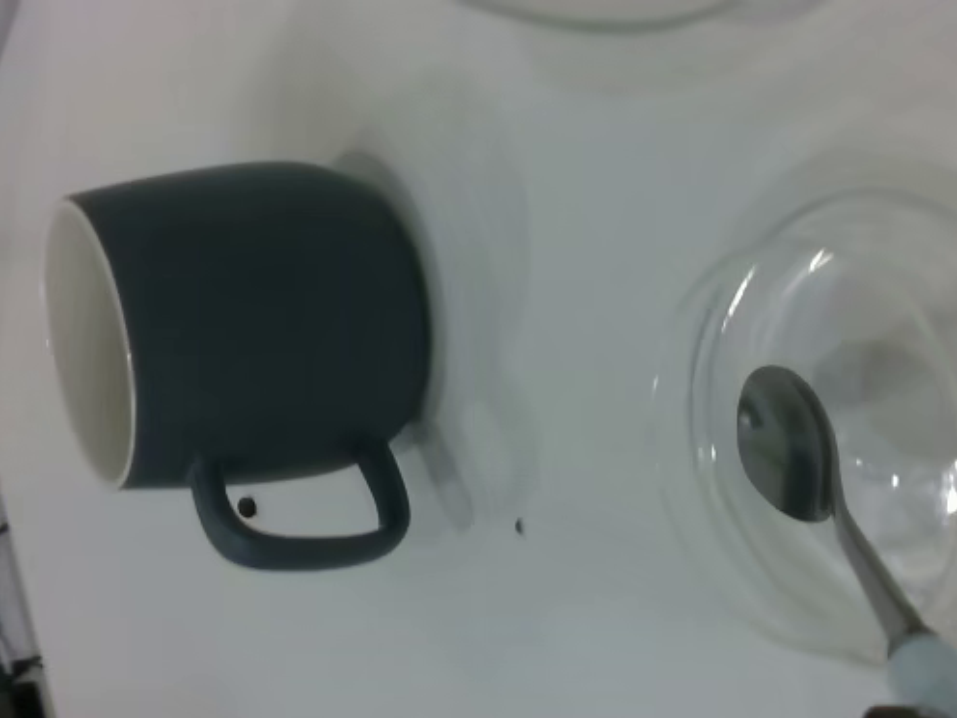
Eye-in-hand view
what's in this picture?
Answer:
a dark mug lying on its side on a white surface, next to a clear glass dish with a spoon over it.
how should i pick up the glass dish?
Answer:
gently, by the rim
What distance separates the grey cup near x=244, y=321 from the camera?
Answer:
12.0 inches
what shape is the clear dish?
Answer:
round
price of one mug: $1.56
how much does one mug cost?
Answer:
$1.56
How wide must the gripper open to fit around the grey cup near x=244, y=321?
Answer:
4.4 inches
